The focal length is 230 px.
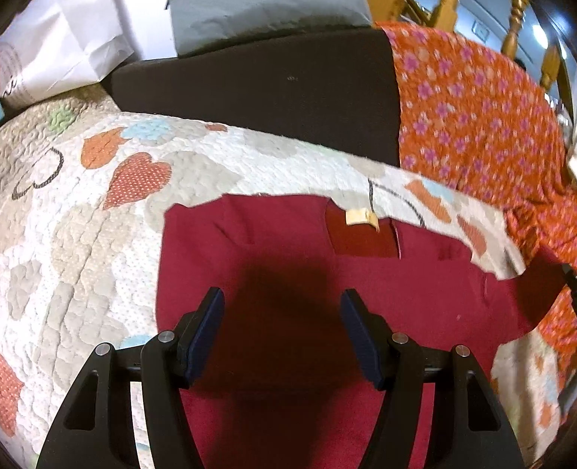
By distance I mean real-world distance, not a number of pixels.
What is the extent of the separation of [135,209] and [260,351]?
19.6cm

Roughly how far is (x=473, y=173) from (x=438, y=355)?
54.6 centimetres

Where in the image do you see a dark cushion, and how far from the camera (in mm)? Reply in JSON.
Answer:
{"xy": [255, 102], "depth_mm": 352}

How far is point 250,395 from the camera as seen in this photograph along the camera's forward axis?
127 millimetres

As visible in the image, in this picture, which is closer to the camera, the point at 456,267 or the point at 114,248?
the point at 114,248

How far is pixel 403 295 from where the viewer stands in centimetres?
20.0

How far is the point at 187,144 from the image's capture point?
290 millimetres

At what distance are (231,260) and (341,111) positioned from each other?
32.5 cm

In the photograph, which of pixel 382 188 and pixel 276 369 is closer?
pixel 276 369

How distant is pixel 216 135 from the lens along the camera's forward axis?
321 mm

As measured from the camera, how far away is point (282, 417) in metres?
0.123

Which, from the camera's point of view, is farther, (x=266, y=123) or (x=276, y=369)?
(x=266, y=123)

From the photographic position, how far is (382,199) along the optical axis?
31.8 centimetres

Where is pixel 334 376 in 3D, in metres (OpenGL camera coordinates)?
(0.035, -0.106, -0.147)

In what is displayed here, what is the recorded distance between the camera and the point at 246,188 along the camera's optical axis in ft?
0.867

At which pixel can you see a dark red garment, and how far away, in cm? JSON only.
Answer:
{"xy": [285, 248], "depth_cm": 21.6}

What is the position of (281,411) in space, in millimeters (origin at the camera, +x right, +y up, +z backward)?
(-4, -122, -125)

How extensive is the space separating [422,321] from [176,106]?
1.649 ft

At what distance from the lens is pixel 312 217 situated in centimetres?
24.2

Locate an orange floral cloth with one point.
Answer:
(483, 128)
